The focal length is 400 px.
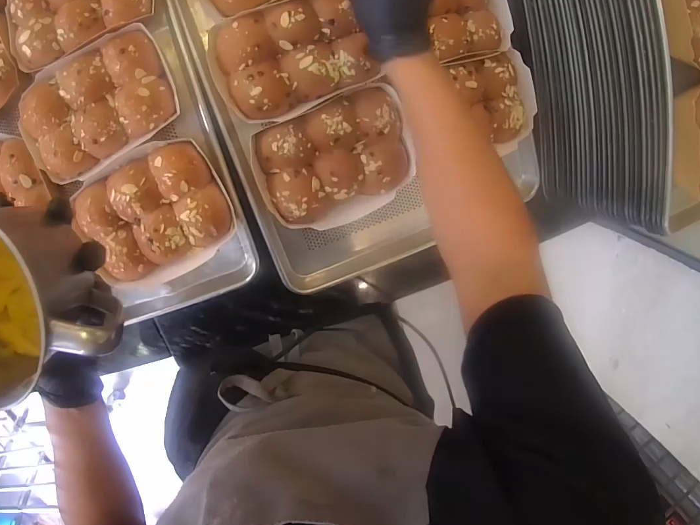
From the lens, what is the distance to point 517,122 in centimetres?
47.7

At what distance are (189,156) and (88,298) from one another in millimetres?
209

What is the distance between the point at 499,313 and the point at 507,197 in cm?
9.8

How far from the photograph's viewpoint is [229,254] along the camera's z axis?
0.49 m

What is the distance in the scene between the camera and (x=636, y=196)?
15.55 inches

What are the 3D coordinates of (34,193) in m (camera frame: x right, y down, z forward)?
(-0.358, -0.073, 0.352)

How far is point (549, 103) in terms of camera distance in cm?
48.3

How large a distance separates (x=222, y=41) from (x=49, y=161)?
233 mm

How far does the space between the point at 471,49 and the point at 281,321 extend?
439mm

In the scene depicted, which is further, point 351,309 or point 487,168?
point 351,309

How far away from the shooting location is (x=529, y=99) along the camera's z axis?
0.47 metres

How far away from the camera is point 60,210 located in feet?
0.76

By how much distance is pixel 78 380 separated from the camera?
27.7 cm

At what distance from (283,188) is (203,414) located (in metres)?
0.28

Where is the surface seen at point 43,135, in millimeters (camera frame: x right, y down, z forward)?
(-331, -135, 328)

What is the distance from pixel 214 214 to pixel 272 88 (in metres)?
0.15

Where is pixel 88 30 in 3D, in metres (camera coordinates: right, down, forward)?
(-0.270, -0.241, 0.303)

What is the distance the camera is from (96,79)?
0.32 m

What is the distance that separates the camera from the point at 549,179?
21.06 inches
